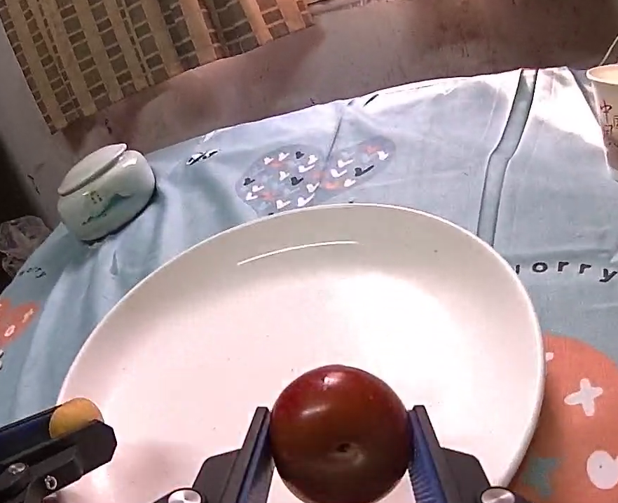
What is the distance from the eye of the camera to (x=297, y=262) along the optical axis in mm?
293

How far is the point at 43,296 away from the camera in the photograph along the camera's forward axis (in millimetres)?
443

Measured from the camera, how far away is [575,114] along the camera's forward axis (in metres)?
0.363

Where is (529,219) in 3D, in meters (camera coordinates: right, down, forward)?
(0.146, -0.025, 0.262)

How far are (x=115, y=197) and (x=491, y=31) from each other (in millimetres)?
855

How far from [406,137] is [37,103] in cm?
123.5

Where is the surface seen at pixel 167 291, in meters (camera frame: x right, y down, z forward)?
(-0.100, 0.026, 0.291)

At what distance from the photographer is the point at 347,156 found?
429 mm

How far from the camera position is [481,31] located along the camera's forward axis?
2.774ft

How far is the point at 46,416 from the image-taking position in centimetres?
15.2

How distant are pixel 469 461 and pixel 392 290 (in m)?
0.169

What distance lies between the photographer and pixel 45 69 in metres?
1.060

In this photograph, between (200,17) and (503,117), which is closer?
(503,117)

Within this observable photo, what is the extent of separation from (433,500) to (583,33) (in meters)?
1.074

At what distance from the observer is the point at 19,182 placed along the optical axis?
4.657 feet

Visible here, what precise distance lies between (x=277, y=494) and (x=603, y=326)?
0.179m

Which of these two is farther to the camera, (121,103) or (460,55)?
(121,103)

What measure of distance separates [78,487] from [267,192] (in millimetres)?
317

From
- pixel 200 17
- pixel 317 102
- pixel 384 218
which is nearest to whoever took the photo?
pixel 384 218

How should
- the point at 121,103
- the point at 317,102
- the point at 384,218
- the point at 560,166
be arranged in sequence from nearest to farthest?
the point at 384,218 → the point at 560,166 → the point at 317,102 → the point at 121,103

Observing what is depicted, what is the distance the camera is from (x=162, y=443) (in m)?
0.208

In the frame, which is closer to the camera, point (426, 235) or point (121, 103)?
point (426, 235)

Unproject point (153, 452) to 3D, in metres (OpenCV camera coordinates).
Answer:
(-0.086, 0.105, 0.203)
